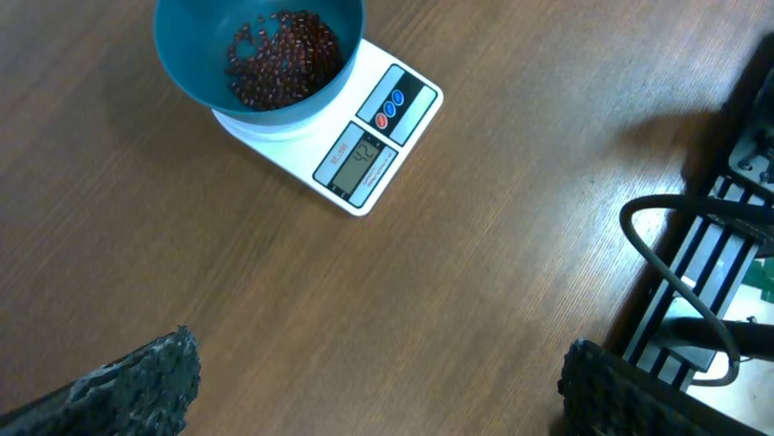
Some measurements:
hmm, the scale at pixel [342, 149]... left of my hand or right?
left
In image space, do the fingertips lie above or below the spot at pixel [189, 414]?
above
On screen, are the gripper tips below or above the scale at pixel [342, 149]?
below
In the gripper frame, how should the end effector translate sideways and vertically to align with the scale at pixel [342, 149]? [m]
0.043 m to the left / 0.034 m down
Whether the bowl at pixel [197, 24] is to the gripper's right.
nope
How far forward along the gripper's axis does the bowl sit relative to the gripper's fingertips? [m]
about 0.318 m
